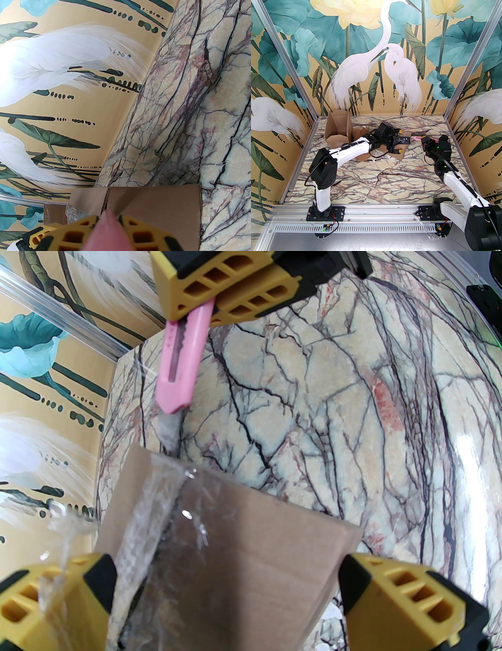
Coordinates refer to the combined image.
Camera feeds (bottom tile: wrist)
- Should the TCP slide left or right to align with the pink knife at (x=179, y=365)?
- For the pink knife at (x=179, y=365), it's left.
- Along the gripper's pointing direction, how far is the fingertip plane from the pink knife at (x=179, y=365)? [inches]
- The pink knife at (x=179, y=365) is 2.6 inches ahead.
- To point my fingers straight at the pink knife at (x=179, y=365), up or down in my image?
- Go up.
